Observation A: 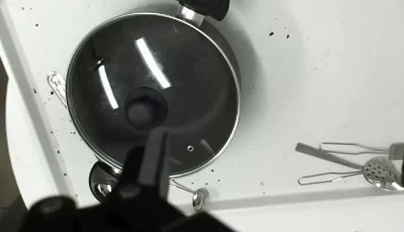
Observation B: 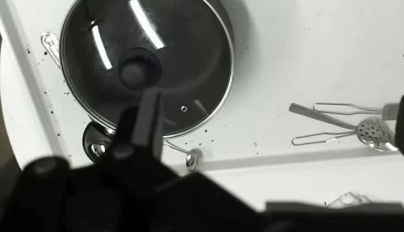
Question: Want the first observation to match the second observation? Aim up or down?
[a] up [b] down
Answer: [b] down

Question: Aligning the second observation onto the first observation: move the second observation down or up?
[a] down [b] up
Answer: [a] down

